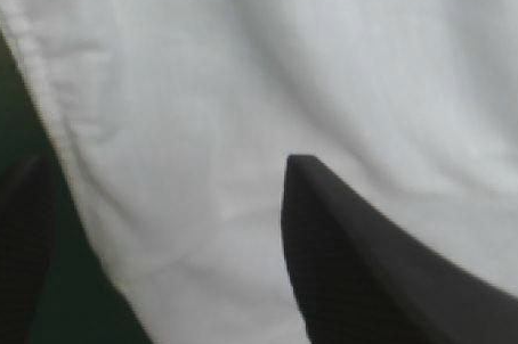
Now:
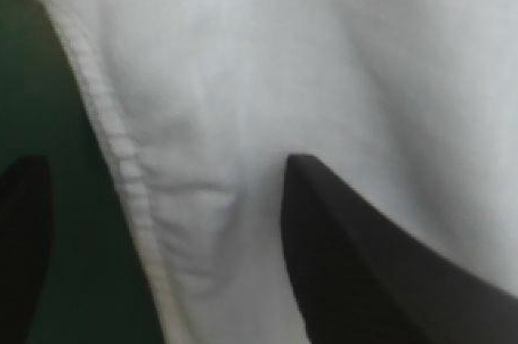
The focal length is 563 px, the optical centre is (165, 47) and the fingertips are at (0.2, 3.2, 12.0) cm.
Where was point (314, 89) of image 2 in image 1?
out of view
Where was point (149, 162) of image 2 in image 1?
[41, 34]
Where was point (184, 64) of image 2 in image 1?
out of view
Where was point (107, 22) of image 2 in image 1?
out of view
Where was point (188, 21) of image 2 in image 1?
out of view
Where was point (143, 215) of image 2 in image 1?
[41, 84]
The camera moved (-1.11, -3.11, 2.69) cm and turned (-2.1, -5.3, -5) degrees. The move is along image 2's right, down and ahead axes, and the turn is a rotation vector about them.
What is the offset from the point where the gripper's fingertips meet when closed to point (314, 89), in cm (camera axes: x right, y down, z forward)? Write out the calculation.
Match in image 1: out of view, so can't triangulate
Estimated depth ≈ 11.5 cm
Right of the camera = (x - centre x) × depth / focal length = (314 - 165) × 11.5 / 563 = 3.0 cm
Down from the camera = (y - centre y) × depth / focal length = (89 - 47) × 11.5 / 563 = 0.9 cm
From the fingertips = (right, down, depth) - fingertips = (3.0, 0.9, 11.5) - (0.2, 3.2, 12.0) = (2.8, -2.3, -0.5) cm
Between the fingers? no
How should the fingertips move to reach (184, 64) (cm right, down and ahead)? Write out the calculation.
Match in image 1: out of view, so can't triangulate
Estimated depth ≈ 11.5 cm
Right of the camera = (x - centre x) × depth / focal length = (184 - 165) × 11.5 / 563 = 0.4 cm
Down from the camera = (y - centre y) × depth / focal length = (64 - 47) × 11.5 / 563 = 0.3 cm
From the fingertips = (right, down, depth) - fingertips = (0.4, 0.3, 11.5) - (0.2, 3.2, 12.0) = (0.2, -2.9, -0.5) cm
Between the fingers? no
